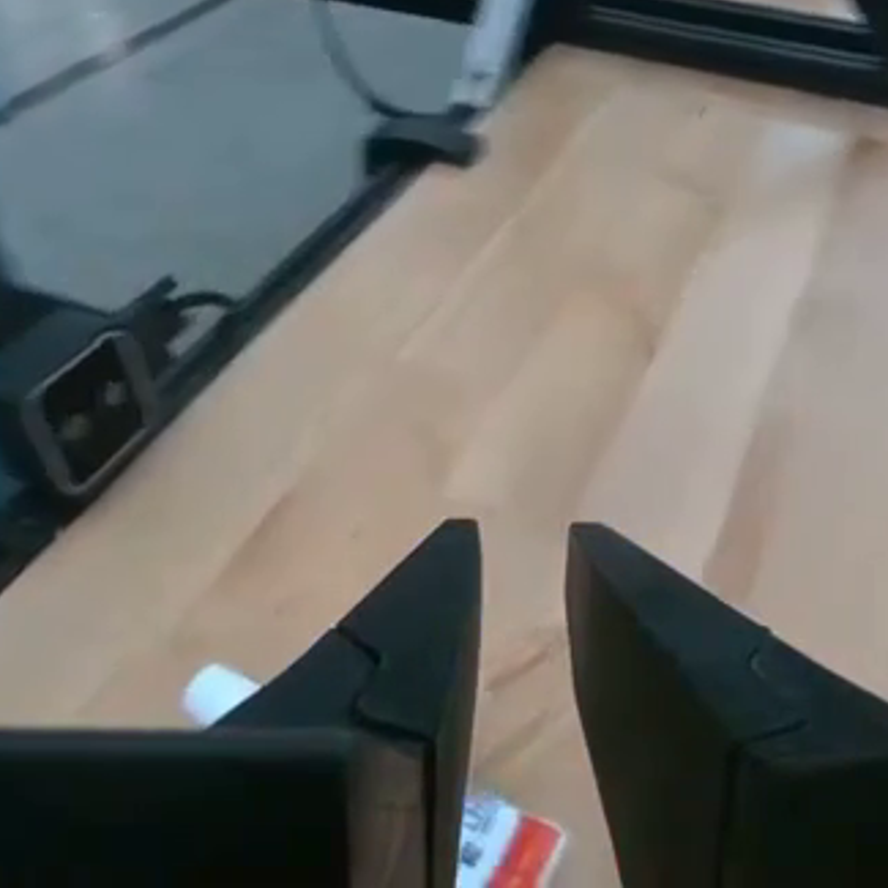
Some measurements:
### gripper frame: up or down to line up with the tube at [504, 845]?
down

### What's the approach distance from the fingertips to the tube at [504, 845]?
6.5 cm

